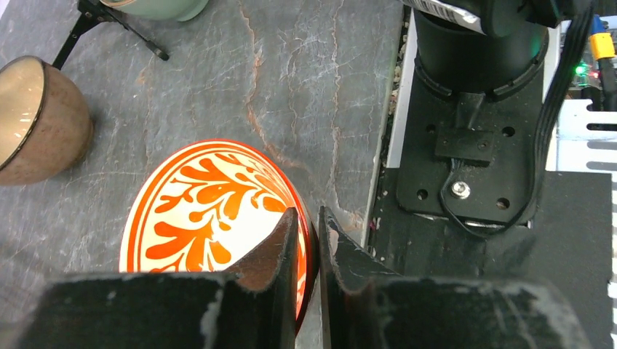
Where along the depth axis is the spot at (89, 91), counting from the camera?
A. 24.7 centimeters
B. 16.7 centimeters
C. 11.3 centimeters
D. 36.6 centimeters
D
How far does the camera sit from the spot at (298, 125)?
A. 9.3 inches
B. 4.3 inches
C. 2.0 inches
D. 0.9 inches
A
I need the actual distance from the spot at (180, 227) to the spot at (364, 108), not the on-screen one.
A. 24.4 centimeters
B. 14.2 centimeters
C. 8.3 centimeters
B
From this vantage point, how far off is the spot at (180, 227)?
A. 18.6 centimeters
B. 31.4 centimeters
A
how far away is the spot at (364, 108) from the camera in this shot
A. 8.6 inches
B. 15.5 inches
A
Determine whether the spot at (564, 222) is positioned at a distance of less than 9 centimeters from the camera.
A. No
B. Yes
A
